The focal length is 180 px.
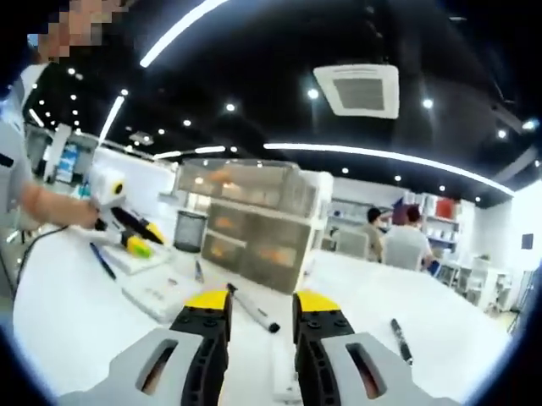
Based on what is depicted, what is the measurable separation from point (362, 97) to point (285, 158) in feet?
10.51

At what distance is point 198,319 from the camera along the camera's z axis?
0.07 m

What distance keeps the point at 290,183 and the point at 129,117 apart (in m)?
5.51

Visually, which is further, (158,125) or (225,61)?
(158,125)

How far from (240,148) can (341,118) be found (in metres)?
2.90

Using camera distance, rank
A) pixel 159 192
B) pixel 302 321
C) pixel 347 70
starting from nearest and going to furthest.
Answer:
1. pixel 302 321
2. pixel 159 192
3. pixel 347 70

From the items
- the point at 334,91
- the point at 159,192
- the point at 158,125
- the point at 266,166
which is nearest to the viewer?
the point at 266,166

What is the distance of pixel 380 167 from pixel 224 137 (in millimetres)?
3959

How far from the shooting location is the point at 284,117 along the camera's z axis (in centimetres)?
289.3

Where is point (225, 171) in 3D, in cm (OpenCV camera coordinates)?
(-5.6, -5.3, 24.4)

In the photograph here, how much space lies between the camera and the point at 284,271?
305 mm

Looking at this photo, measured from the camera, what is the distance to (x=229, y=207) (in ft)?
1.26

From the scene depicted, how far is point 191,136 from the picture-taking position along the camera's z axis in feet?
14.28

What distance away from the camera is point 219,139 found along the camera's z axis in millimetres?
4308

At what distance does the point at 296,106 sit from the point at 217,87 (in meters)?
1.33

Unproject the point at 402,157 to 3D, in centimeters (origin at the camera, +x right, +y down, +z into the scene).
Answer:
(267.8, -101.2, 265.5)

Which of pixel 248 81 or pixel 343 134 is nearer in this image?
pixel 248 81

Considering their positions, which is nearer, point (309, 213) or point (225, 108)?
point (309, 213)

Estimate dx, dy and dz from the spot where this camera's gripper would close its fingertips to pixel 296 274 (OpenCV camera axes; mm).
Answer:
(43, 58, 166)

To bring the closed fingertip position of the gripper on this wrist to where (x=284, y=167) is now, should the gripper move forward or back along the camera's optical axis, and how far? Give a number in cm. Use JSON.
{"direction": "forward", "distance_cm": 7.7}

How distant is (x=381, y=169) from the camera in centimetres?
377.7

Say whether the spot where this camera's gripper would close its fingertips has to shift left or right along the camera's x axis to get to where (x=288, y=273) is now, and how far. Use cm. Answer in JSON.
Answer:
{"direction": "right", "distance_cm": 2.9}

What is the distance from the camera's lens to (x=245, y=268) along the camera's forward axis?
34.4 cm

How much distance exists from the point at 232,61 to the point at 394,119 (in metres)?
2.46

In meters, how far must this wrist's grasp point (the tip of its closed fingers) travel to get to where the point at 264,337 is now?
0.10

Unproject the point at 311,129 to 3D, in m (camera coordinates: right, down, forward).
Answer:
(0.850, -1.487, 3.047)

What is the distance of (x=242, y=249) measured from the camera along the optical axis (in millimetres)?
351
